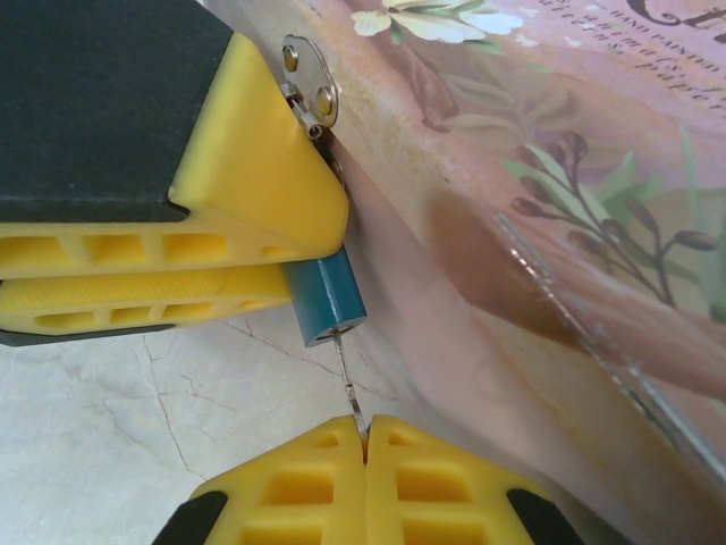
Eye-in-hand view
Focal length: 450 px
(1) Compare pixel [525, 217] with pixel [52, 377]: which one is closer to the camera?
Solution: pixel [525, 217]
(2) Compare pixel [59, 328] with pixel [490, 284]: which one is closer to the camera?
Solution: pixel [490, 284]
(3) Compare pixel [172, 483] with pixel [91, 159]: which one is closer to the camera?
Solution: pixel [91, 159]
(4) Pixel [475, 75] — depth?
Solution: 77mm
